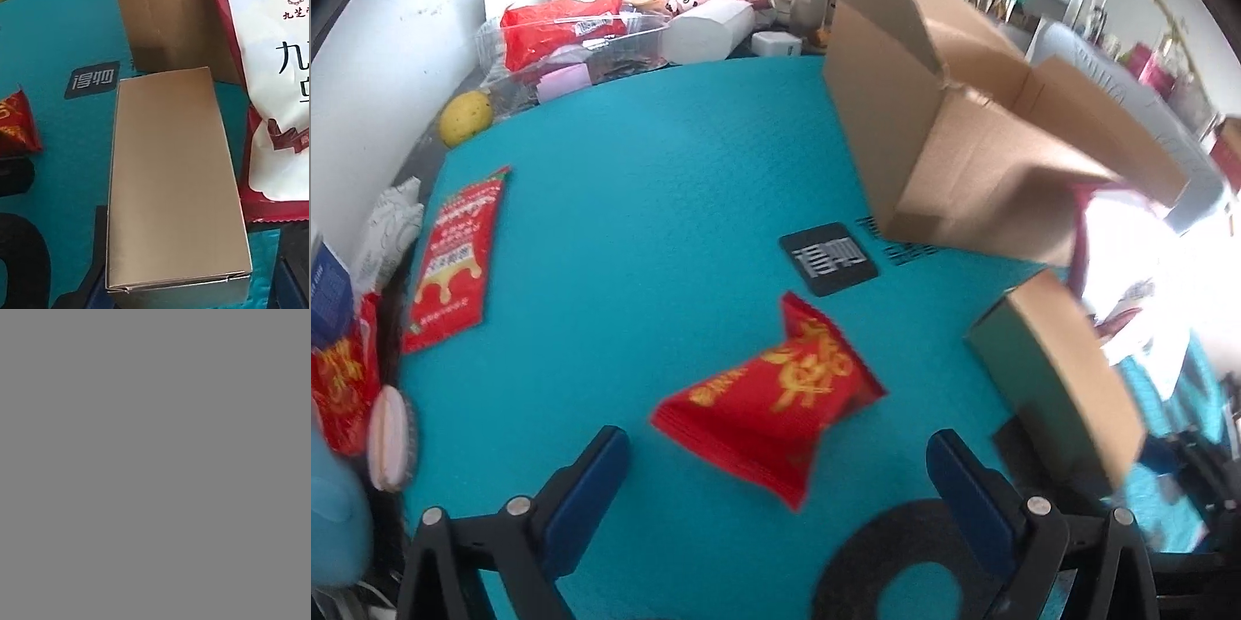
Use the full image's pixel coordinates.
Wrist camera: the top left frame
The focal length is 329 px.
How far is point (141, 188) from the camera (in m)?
0.115
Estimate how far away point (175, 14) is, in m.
0.167
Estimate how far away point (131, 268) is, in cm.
9.9
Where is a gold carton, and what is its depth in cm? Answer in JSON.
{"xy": [174, 186], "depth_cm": 11.4}
